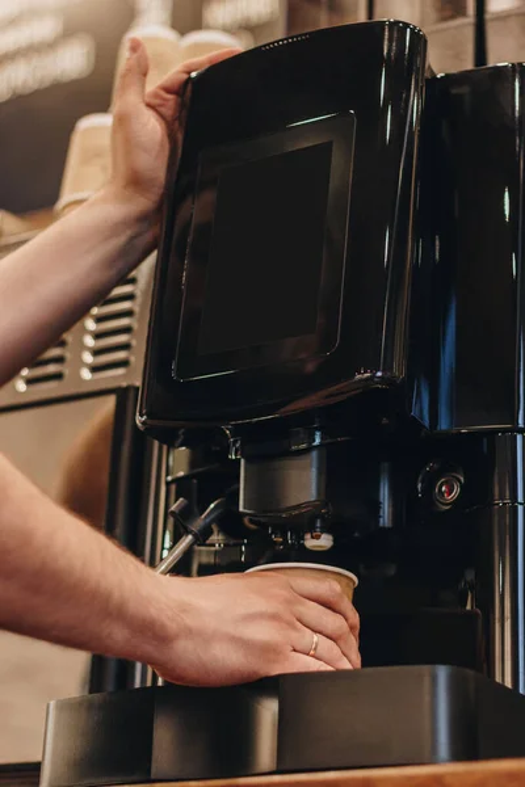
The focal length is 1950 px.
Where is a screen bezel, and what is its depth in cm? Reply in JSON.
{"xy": [330, 264], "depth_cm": 155.1}
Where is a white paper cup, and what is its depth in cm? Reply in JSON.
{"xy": [313, 573], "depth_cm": 150.6}
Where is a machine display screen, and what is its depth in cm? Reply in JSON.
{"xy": [267, 249], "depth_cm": 160.2}
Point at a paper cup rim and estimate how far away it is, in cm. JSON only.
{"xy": [306, 565], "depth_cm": 150.1}
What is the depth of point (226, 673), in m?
1.418
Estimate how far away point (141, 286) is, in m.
2.036
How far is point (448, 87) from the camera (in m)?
1.656
